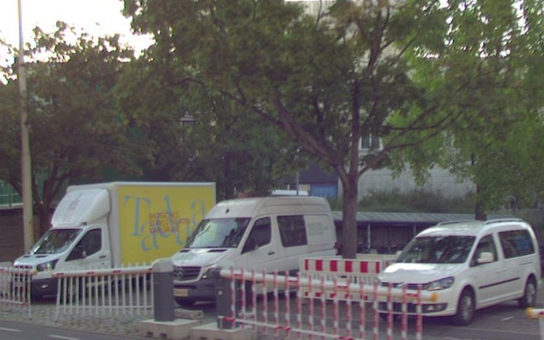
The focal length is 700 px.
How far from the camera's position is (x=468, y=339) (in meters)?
11.5

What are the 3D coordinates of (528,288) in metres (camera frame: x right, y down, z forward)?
(5.34, 2.39, 14.54)

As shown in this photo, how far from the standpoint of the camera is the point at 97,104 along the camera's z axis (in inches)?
1074

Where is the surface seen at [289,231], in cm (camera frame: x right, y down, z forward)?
(46, 153, 1786)

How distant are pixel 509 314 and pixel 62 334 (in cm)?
887

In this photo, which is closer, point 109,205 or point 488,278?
point 488,278

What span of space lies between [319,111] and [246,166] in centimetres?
1281

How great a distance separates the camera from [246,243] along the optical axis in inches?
641

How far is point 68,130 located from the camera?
24067 mm

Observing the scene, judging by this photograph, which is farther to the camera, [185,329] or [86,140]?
[86,140]

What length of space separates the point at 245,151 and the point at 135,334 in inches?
705

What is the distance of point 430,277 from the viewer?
40.1 feet

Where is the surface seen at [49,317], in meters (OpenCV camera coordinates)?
(-5.34, 3.42, 16.62)

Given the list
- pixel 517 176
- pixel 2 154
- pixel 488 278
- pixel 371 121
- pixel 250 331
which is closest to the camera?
pixel 250 331

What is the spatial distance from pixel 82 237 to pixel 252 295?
1024 centimetres

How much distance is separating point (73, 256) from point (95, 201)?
177cm

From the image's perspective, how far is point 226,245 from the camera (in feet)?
53.6

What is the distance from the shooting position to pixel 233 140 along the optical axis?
31.4 meters

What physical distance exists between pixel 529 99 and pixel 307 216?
638 cm

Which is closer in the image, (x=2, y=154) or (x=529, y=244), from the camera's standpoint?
(x=529, y=244)

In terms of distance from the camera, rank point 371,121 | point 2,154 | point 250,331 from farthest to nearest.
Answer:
point 2,154 > point 371,121 > point 250,331

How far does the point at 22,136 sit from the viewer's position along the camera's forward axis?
2749 centimetres

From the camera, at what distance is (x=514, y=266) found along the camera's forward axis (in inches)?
551
